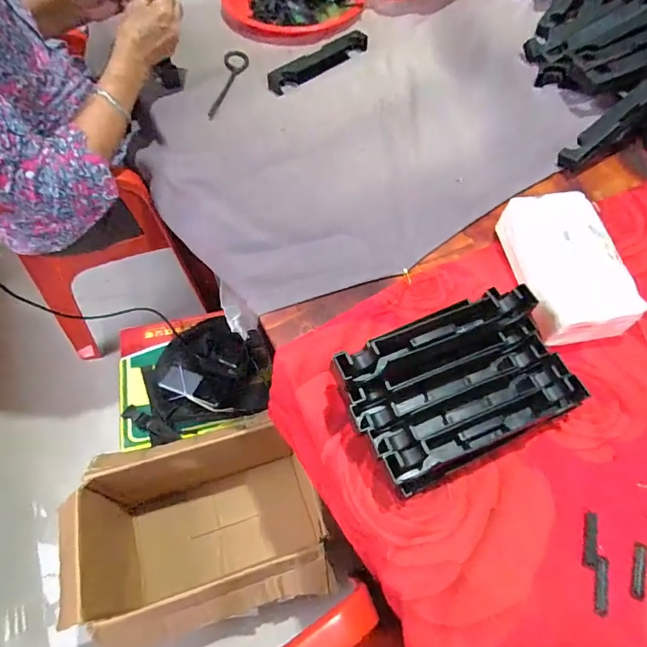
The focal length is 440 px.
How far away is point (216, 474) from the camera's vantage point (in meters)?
0.864

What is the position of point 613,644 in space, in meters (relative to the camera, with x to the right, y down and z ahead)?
(0.232, 0.257, 0.352)

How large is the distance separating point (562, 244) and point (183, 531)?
853 mm

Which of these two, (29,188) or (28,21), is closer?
(29,188)

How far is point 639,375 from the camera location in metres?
0.467

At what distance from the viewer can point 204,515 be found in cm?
90.4

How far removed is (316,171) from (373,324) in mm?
273

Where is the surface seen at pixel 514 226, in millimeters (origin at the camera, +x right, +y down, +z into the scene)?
(219, -111, 504)

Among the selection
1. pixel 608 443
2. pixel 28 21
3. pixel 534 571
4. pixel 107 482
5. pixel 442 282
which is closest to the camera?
pixel 534 571

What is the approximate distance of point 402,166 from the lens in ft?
2.043

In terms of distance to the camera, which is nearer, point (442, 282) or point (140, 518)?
point (442, 282)

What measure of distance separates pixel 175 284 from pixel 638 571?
3.615 ft

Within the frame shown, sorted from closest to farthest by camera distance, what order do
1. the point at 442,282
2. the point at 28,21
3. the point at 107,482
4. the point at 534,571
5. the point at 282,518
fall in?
the point at 534,571
the point at 442,282
the point at 28,21
the point at 107,482
the point at 282,518

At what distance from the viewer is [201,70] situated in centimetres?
73.3

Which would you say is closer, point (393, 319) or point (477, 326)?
point (477, 326)

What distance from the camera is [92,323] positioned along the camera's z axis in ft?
3.571

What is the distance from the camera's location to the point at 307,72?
0.714m

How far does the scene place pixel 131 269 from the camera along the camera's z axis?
1.121 metres

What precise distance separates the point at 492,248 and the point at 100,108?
0.547 m

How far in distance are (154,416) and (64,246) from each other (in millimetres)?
348

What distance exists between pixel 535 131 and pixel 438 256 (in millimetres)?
298

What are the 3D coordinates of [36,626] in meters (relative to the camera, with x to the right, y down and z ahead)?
(-0.670, 0.708, 1.027)

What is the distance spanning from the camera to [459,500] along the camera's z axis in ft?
1.312
